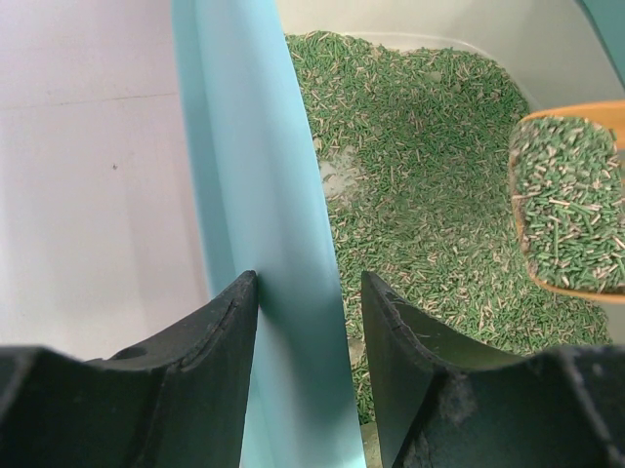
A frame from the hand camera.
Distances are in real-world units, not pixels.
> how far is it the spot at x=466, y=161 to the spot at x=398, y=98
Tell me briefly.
0.079 metres or so.
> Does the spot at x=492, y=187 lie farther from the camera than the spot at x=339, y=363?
Yes.
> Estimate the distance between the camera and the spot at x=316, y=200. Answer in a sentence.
That's 0.123 metres.
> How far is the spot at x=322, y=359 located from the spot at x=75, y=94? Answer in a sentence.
That's roughly 0.270 metres.
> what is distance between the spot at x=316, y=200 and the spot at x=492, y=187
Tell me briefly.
About 0.240 metres, straight-line.
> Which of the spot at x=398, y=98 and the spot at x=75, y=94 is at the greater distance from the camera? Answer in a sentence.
The spot at x=398, y=98 is farther.
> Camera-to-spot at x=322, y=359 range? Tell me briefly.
About 0.122 metres from the camera.
